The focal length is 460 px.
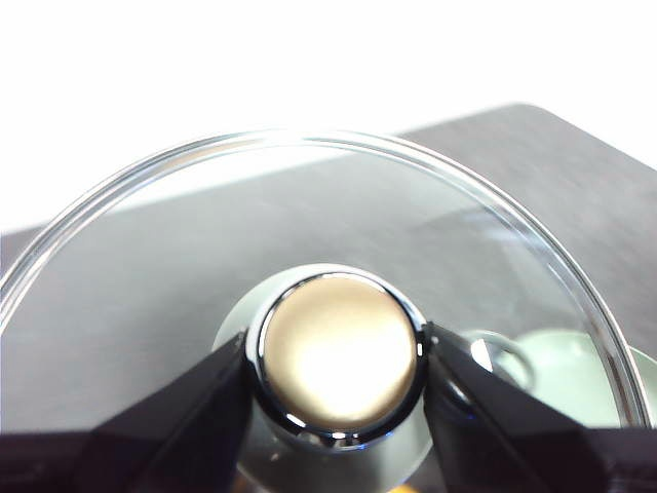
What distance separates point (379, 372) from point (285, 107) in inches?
27.14

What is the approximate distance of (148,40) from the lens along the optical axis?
0.587 metres

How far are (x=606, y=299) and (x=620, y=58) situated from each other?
741mm

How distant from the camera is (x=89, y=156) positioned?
635 mm

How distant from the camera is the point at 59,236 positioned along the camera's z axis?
0.517 feet

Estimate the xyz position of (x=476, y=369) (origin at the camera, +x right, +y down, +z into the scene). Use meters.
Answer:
(0.031, 0.027, 0.101)

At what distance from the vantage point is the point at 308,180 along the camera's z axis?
2.551ft

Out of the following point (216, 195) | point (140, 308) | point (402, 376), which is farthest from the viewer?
point (216, 195)

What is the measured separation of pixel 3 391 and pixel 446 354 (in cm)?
53.4

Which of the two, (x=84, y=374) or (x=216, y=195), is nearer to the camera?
(x=84, y=374)

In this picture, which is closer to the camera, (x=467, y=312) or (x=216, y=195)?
(x=467, y=312)

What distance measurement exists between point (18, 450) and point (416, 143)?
2.854 feet

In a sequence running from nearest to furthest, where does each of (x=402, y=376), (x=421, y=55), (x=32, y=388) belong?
(x=402, y=376) → (x=32, y=388) → (x=421, y=55)

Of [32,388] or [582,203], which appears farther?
[582,203]

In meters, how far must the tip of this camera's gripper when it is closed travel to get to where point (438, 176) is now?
0.098

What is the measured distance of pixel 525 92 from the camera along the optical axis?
98.8cm

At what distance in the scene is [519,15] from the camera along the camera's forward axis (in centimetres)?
85.9

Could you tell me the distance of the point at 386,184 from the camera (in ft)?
2.532

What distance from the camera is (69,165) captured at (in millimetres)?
628

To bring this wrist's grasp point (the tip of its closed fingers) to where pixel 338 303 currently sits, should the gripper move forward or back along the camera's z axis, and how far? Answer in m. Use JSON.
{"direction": "back", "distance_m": 0.025}

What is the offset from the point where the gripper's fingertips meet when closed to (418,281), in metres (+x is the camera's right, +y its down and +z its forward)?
(0.107, 0.018, 0.474)

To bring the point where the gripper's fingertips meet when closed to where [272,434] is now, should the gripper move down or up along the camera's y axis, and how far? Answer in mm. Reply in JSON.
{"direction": "down", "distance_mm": 20}

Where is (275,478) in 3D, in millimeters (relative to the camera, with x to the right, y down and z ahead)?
(-15, 56, 114)

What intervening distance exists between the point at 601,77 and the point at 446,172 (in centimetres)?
108.2

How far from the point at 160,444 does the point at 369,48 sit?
2.518 ft

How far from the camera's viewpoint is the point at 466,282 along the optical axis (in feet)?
1.994

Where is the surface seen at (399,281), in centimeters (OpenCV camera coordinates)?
(8.3, 4.5, 60.6)
